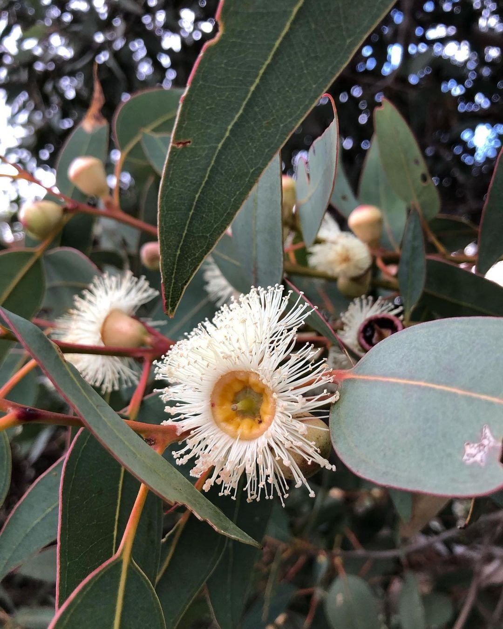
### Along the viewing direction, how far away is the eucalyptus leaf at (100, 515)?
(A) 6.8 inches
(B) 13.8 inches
(A)

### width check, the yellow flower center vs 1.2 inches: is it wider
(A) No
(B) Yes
(A)

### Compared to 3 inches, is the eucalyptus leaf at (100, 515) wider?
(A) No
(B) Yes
(A)

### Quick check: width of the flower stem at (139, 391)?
0.1 inches.

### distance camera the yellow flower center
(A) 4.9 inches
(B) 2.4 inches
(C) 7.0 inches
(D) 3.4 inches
(C)

